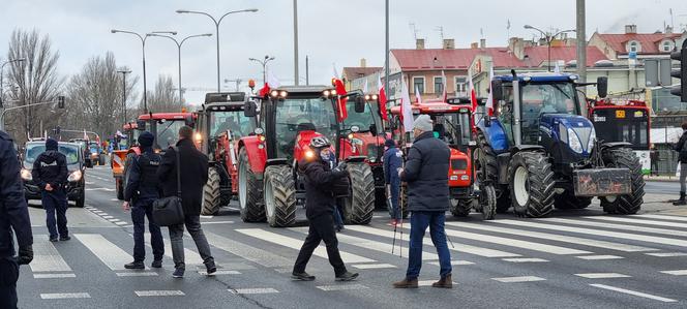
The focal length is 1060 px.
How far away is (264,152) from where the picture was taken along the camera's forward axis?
70.0 ft

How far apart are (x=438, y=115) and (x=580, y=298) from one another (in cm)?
1336

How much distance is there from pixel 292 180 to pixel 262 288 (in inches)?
322

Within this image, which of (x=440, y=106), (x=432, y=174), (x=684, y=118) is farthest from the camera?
(x=684, y=118)

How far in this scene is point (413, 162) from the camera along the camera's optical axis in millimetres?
11383

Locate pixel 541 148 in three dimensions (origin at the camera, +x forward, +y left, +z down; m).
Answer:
(21.33, -3.98, -0.12)

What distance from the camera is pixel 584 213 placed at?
2270cm

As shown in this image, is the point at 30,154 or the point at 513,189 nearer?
the point at 513,189

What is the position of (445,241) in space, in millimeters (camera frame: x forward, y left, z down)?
(11383, -1092, 931)

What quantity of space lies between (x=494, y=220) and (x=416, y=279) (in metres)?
10.3

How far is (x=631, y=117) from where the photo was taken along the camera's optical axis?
44812mm

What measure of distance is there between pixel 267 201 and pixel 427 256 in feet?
21.8

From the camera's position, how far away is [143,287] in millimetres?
11547

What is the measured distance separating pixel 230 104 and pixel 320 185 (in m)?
14.5

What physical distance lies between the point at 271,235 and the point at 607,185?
6.71m

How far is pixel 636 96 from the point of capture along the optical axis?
7556 cm

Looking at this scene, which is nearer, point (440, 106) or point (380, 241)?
point (380, 241)

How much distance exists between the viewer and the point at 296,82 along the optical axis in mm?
40625

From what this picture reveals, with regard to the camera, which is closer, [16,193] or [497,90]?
[16,193]

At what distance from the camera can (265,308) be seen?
995cm

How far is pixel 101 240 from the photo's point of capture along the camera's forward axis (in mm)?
17625

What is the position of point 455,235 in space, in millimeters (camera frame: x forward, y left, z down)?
(17656, -1865, 1341)

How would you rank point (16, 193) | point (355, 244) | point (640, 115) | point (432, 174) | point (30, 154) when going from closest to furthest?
1. point (16, 193)
2. point (432, 174)
3. point (355, 244)
4. point (30, 154)
5. point (640, 115)
